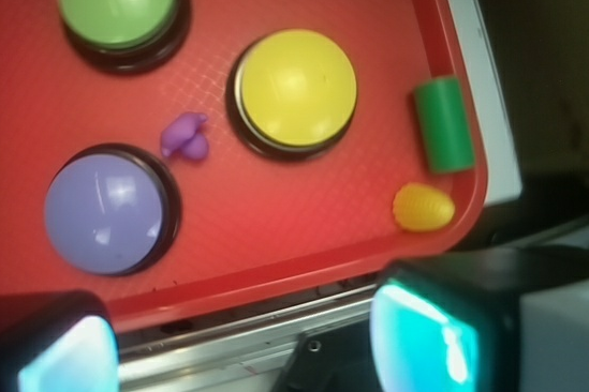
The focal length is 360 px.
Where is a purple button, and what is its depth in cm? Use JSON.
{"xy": [111, 220], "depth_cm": 20.6}
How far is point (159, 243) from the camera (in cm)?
21.6
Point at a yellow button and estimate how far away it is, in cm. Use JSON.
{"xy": [297, 77], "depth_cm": 20.9}
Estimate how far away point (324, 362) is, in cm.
21.2
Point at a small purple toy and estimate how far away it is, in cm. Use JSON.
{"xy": [182, 136], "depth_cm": 21.0}
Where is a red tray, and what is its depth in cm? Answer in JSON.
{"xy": [13, 104], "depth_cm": 23.4}
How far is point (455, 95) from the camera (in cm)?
22.9
